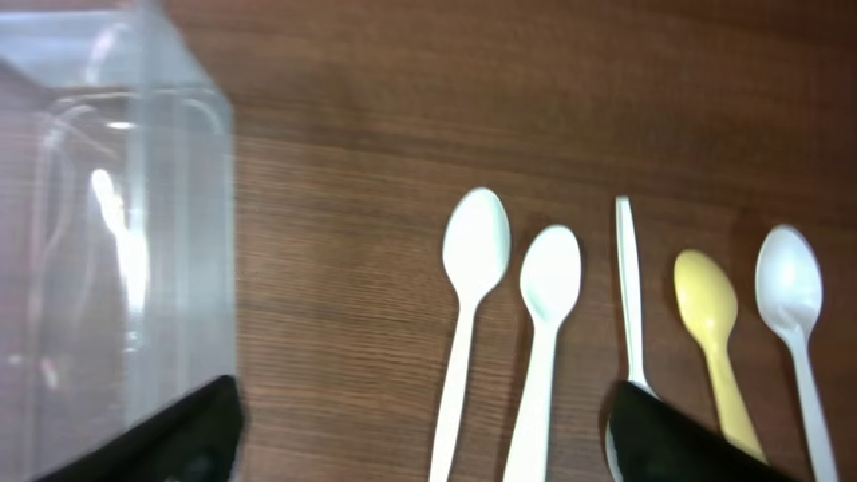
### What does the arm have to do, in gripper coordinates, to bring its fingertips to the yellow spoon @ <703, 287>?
Right by 15.5 cm / down by 5.3 cm / forward by 13.7 cm.

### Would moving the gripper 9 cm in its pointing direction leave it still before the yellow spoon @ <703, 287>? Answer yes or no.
Yes.

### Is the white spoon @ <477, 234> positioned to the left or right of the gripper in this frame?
Right.

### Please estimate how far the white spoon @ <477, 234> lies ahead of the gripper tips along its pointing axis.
Around 15.6 cm.

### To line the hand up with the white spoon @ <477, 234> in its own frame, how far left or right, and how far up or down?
Right by 2.9 cm / down by 3.0 cm.

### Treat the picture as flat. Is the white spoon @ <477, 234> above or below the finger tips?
Above.

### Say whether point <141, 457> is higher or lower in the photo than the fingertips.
Lower.

